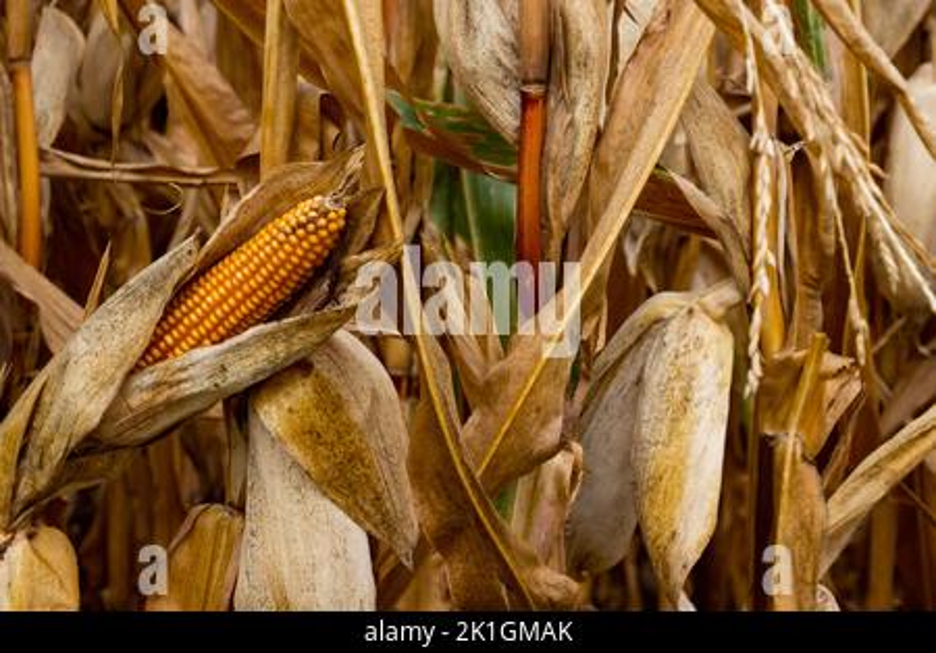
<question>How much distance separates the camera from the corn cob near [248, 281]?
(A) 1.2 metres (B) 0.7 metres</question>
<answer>(A)</answer>
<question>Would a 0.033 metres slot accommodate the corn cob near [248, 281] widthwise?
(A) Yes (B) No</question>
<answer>(B)</answer>
